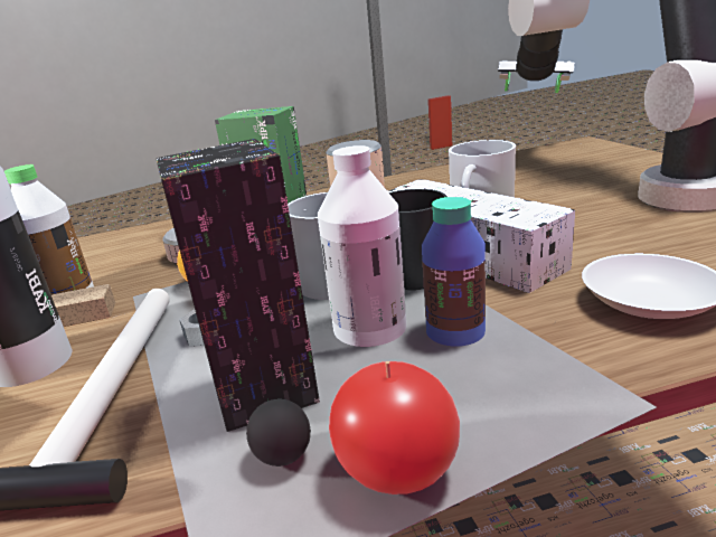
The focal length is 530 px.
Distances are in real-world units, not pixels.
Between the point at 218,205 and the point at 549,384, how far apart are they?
0.893 ft

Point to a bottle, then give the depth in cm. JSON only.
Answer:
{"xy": [361, 254], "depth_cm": 43.6}

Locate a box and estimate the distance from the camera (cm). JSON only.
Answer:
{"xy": [242, 274], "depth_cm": 34.7}

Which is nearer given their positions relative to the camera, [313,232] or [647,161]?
[313,232]

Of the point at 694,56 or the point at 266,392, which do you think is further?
the point at 694,56

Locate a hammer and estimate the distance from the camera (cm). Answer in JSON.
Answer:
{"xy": [66, 441], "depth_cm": 35.9}

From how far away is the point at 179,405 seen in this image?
16.57 inches

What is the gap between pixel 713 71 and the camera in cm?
62.1

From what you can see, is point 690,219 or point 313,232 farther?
point 690,219

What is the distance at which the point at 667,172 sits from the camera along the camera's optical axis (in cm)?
69.3

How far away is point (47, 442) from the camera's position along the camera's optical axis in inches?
14.04

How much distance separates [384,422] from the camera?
0.29 metres

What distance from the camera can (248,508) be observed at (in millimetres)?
324

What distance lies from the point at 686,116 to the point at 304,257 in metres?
0.46

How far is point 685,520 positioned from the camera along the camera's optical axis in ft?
3.28

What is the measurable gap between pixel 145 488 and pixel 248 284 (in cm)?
15.2

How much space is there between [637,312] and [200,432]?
36.1 cm

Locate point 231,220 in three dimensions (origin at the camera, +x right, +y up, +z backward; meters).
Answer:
(-0.080, 0.030, -0.331)

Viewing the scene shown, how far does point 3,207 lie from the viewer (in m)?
0.43

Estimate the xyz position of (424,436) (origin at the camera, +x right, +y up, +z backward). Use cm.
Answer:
(3.5, -9.1, -29.3)
